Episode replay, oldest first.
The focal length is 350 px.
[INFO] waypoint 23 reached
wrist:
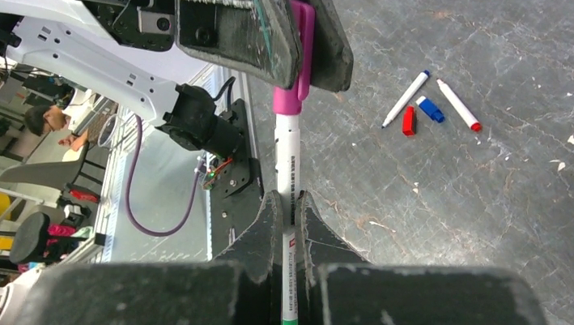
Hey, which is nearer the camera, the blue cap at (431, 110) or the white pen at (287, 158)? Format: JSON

{"answer": "white pen"}

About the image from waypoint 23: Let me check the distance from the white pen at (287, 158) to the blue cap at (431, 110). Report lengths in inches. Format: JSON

{"answer_in": 11.8}

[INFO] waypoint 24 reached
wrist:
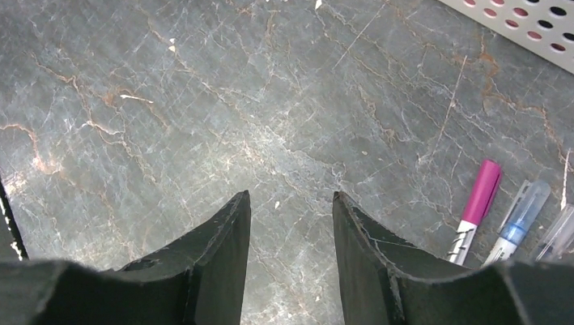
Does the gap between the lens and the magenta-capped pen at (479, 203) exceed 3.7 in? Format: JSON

{"answer": true}

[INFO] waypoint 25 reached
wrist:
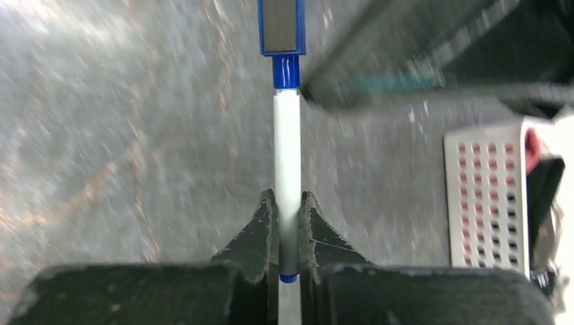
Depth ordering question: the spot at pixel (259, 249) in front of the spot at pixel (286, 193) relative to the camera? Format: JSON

{"answer": true}

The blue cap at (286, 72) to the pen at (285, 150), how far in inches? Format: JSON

{"answer_in": 1.0}

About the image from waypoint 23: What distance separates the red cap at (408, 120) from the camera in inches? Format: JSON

{"answer_in": 15.6}

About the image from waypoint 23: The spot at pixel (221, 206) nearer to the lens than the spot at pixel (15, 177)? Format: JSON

{"answer": true}

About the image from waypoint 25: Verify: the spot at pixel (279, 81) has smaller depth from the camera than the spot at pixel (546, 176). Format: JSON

{"answer": true}

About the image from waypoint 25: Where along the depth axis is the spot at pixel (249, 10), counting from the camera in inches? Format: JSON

{"answer_in": 9.6}

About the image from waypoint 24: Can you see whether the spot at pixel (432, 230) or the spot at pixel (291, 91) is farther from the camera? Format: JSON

{"answer": "spot at pixel (291, 91)"}

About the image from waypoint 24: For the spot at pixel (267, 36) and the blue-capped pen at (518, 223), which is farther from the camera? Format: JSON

{"answer": "spot at pixel (267, 36)"}

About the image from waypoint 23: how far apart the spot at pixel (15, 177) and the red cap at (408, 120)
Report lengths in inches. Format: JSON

{"answer_in": 111.3}

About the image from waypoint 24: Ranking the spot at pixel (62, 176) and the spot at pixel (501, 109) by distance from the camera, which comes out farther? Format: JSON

{"answer": "spot at pixel (62, 176)"}

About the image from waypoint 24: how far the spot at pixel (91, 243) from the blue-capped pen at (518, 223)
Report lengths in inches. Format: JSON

{"answer_in": 12.7}

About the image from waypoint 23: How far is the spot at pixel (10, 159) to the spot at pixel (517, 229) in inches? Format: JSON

{"answer_in": 256.7}

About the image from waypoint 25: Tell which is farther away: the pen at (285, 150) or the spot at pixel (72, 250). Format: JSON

{"answer": "spot at pixel (72, 250)"}

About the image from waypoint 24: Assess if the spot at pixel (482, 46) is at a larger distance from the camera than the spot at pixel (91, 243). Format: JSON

{"answer": false}

